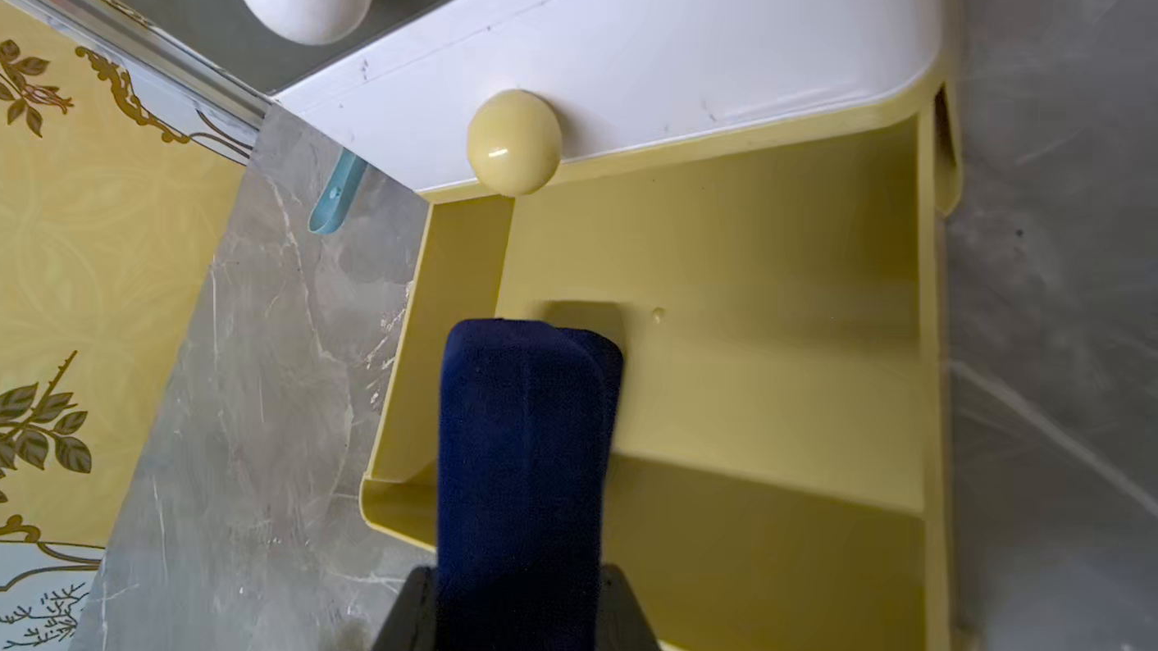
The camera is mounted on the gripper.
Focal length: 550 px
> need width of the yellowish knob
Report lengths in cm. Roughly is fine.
3 cm
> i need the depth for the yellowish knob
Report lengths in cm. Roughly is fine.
15 cm
